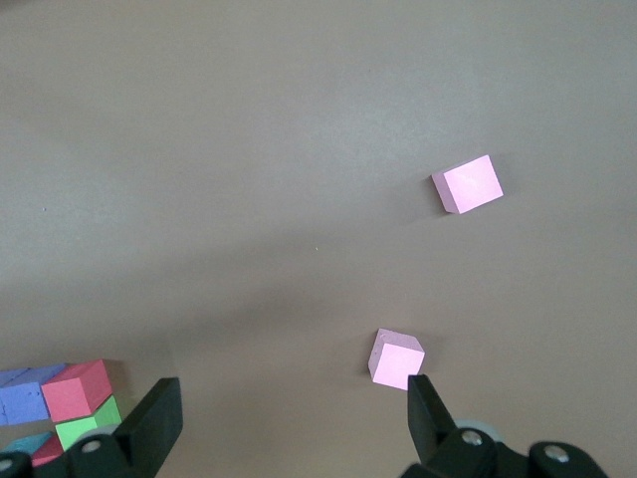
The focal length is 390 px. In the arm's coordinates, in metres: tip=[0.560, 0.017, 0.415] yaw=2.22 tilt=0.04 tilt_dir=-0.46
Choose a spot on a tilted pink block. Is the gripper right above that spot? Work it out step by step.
Tilted pink block: at (395, 359)
Spot straight below the gripper: (321, 242)
Error right in the picture ≈ 0.103 m
Error up in the picture ≈ -0.160 m
Picture right, in the arm's axes = (cos(yaw), sin(yaw)) = (cos(2.22), sin(2.22)) = (-0.605, 0.797)
Picture up, in the arm's axes = (-sin(yaw), cos(yaw)) = (-0.797, -0.605)
Move = error right * picture right + error up * picture up = 0.103 * (-0.605, 0.797) + (-0.160) * (-0.797, -0.605) = (0.065, 0.179) m
Goal = tip + move = (0.560, 0.017) + (0.065, 0.179) = (0.625, 0.196) m
Length of the move = sqrt(0.065^2 + 0.179^2) = 0.190 m
Lined up (within 0.02 m)? 0.190 >= 0.02, so no
